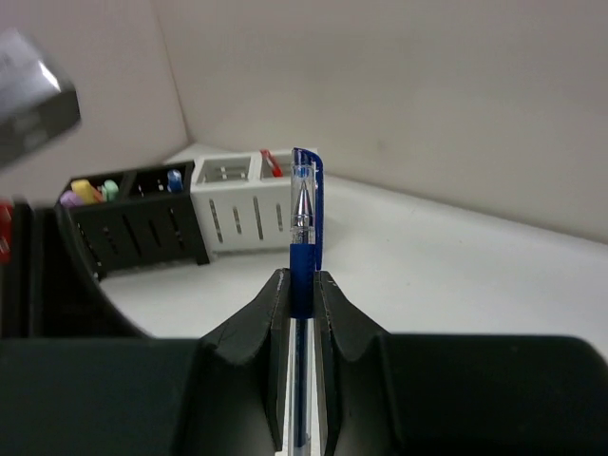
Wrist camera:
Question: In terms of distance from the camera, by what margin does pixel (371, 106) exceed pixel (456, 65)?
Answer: Approx. 10.5 centimeters

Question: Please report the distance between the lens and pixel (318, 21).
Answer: Approx. 60.3 centimeters

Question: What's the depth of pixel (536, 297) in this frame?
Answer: Approx. 49.1 centimeters

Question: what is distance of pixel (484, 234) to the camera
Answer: Approx. 59.7 centimeters

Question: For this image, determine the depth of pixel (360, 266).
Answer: Approx. 56.1 centimeters

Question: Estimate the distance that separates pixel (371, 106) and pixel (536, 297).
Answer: Approx. 38.5 centimeters

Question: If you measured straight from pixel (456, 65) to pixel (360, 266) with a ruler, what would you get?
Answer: Approx. 32.3 centimeters

